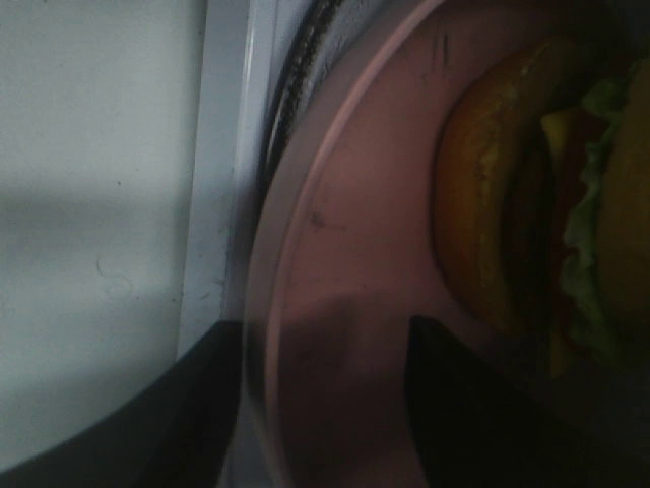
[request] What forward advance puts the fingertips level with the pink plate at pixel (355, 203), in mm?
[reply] For the fingertips to be even with the pink plate at pixel (355, 203), the arm must advance 51 mm.
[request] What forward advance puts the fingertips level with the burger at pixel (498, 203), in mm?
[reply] For the fingertips to be even with the burger at pixel (498, 203), the arm must advance 63 mm.
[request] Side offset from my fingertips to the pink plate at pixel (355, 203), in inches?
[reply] Compared with the fingertips, the pink plate at pixel (355, 203) sits off to the side by 0.4 in right.
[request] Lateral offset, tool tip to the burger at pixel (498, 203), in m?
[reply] The horizontal offset in the image from the tool tip to the burger at pixel (498, 203) is 0.060 m right.
